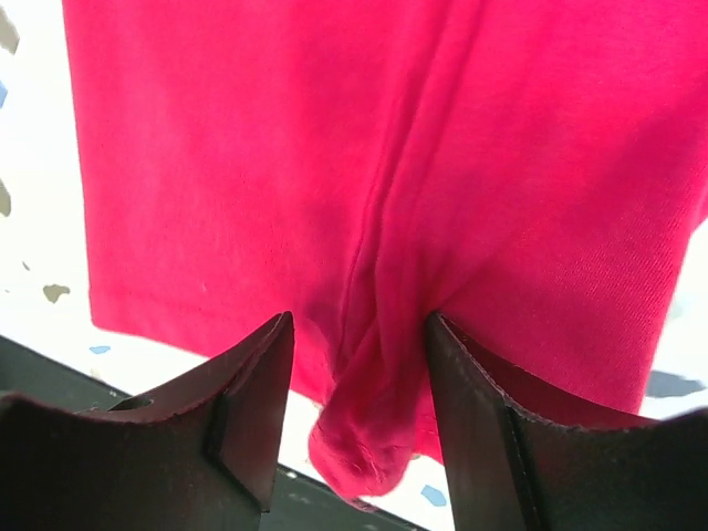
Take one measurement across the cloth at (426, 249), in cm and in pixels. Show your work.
True size ≈ 20.4 cm
Opposite edges: (87, 249), (685, 249)
Size in the image = 685 − 87 = 598 px
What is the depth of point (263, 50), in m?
0.122
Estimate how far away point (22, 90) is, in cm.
15.4
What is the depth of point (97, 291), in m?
0.181
